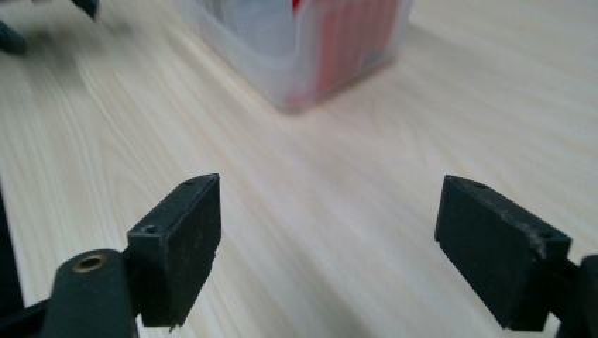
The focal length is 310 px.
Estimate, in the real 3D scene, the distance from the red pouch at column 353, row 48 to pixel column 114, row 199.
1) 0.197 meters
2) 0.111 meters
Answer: 1)
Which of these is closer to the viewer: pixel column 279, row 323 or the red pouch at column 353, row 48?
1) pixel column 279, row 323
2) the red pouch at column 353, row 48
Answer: 1)
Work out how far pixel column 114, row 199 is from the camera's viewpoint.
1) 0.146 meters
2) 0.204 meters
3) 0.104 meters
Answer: 2)
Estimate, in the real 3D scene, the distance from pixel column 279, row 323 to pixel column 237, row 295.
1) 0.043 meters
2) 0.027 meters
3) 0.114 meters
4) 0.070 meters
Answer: 2)
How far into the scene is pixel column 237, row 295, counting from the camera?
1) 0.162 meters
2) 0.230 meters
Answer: 1)
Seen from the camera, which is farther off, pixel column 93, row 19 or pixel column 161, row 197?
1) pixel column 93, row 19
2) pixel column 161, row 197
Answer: 1)
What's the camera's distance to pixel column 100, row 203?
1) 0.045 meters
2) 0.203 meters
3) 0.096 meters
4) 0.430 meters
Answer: 2)
